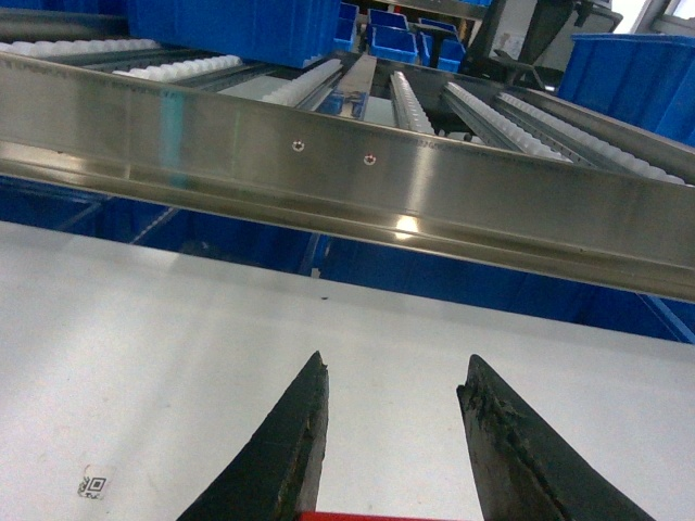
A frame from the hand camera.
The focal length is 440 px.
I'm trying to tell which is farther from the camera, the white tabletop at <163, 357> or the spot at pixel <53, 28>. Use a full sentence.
Comparing the white tabletop at <163, 357> with the spot at pixel <53, 28>, the object at greater depth is the spot at pixel <53, 28>.

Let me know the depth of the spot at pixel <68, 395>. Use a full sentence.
The spot at pixel <68, 395> is at a depth of 0.313 m.

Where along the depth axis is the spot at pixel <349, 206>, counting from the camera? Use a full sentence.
The camera's distance to the spot at pixel <349, 206> comes out to 0.366 m.

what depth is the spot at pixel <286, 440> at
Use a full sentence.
The camera is separated from the spot at pixel <286, 440> by 0.072 m.

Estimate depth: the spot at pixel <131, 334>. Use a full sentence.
From the viewpoint of this photo, the spot at pixel <131, 334> is 0.363 m away.

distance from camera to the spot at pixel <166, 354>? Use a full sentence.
From the lens, the spot at pixel <166, 354> is about 0.355 m away.

